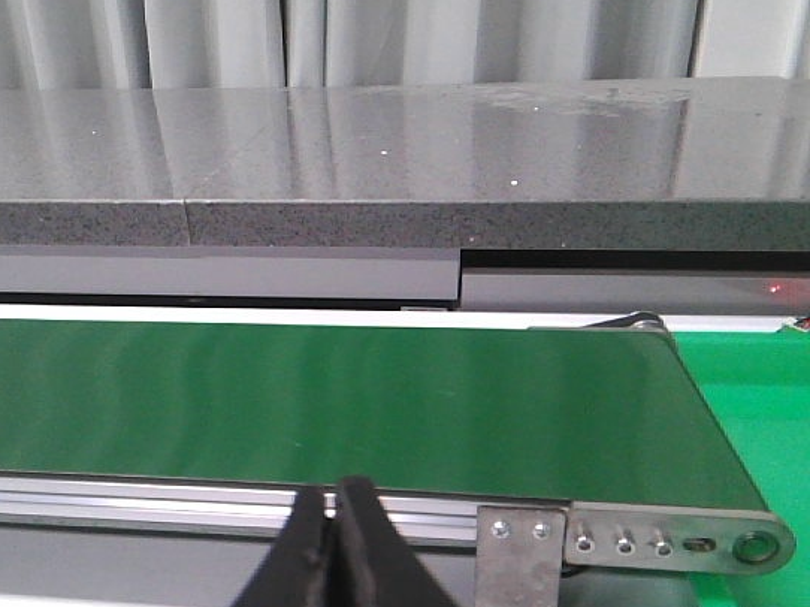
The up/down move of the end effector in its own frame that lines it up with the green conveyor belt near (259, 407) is 3 inches down.
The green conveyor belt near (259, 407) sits 10 inches from the gripper's fingertips.
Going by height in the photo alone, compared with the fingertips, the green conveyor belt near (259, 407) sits higher.
